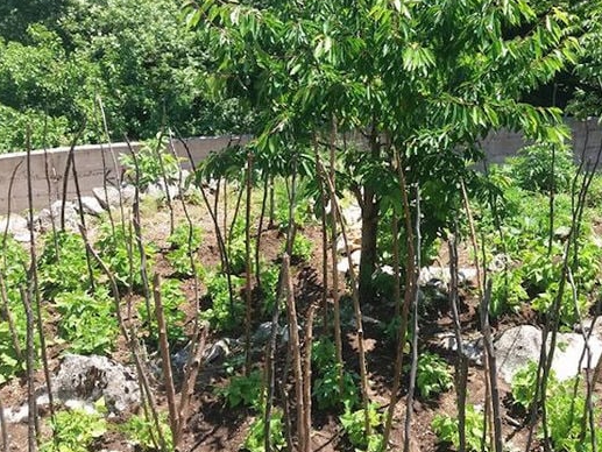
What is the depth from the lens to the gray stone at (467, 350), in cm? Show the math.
Edges: (433, 342), (483, 347)
Real size across the view ~ 36.4 cm
Size in the image = sqrt((483 - 433)**2 + (347 - 342)**2) = 50 px
Focal length ~ 770 px
Depth = focal length * real size / size in the image = 770 * 36.4 / 50 = 560.6 cm
